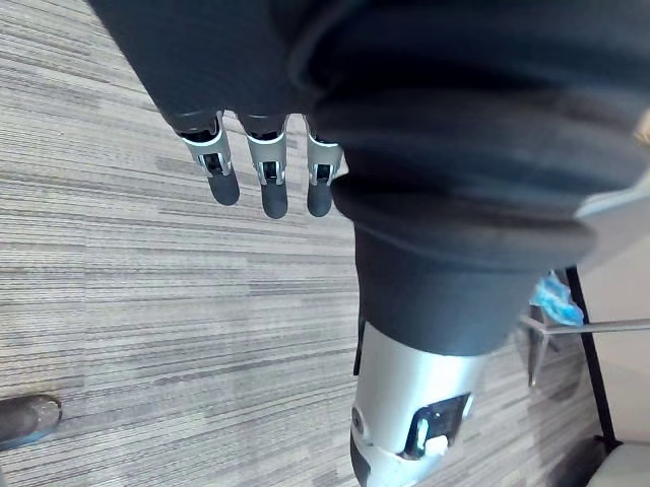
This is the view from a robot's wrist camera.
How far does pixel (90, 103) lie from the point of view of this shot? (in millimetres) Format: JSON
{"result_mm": 533}

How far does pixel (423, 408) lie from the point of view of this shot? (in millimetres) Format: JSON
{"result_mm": 81}

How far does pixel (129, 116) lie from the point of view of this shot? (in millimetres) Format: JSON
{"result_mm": 565}

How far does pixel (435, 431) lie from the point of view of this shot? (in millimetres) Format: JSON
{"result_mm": 85}

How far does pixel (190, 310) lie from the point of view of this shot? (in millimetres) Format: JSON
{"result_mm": 567}

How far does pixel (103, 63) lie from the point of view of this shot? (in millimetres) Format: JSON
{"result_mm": 556}

